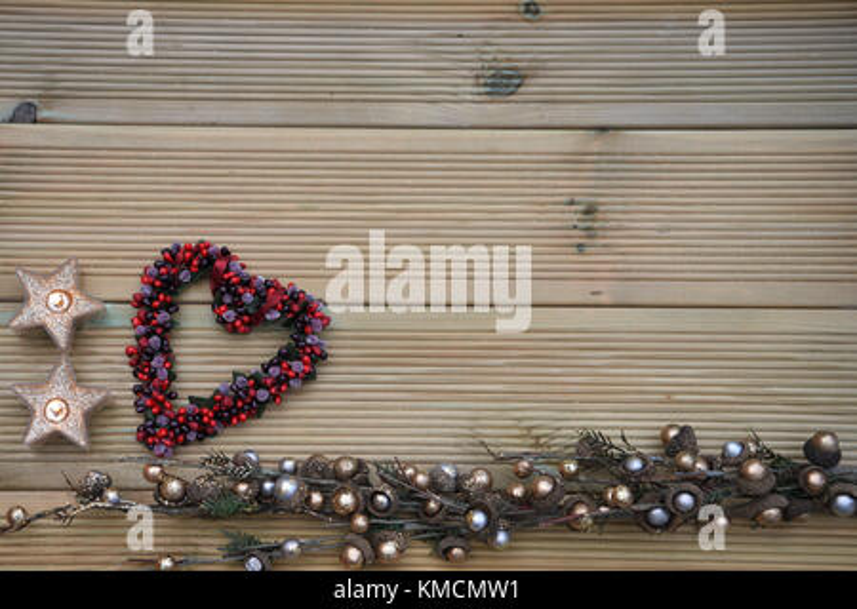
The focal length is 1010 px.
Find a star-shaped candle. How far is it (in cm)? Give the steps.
Position in the image: (59, 406)
Edge pixels: (33, 415), (109, 392)
Size in the image = sqrt((109 - 33)**2 + (415 - 392)**2) = 79 px
Actual size ~ 6.4 cm
Depth = focal length * actual size / size in the image = 1010 * 6.4 / 79 = 81.8 cm
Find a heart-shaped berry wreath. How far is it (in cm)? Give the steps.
Position in the image: (235, 318)
Edge pixels: (138, 440), (279, 282)
Size in the image = sqrt((279 - 138)**2 + (440 - 282)**2) = 212 px
Actual size ~ 17.2 cm
Depth = focal length * actual size / size in the image = 1010 * 17.2 / 212 = 81.9 cm
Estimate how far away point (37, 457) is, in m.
0.830
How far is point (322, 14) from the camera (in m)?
0.861
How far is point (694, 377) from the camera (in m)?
0.833
